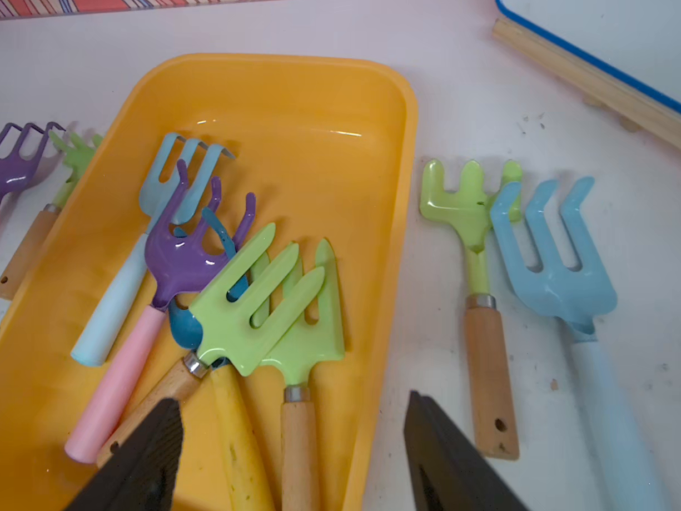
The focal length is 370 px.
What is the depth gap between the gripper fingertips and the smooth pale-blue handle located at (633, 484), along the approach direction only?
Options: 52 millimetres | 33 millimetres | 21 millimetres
52 millimetres
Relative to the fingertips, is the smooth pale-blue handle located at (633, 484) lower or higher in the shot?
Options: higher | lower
lower
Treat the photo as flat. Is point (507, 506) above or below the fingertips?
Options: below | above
below
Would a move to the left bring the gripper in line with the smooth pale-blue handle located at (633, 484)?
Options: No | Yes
No
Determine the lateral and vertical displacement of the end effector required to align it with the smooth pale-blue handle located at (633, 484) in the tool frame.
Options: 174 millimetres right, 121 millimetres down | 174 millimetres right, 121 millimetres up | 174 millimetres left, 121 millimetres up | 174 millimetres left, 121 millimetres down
174 millimetres right, 121 millimetres down
